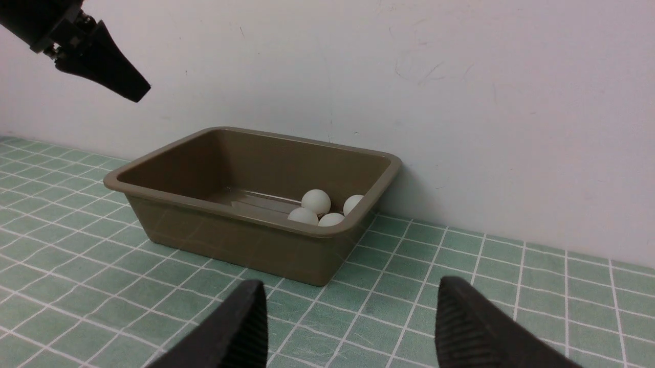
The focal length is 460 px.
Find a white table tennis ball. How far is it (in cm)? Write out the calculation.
Position in the image: (317, 203)
Endpoints: (304, 194), (330, 207)
Apparent span = √((330 − 304)² + (207 − 194)²) = 29 px
Real span ≈ 3.8 cm
Distance = focal length × real span / apparent span = 460 × 3.8 / 29 = 60.3 cm
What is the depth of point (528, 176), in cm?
55.6
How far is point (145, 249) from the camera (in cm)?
56.1
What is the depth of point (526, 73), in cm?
50.9
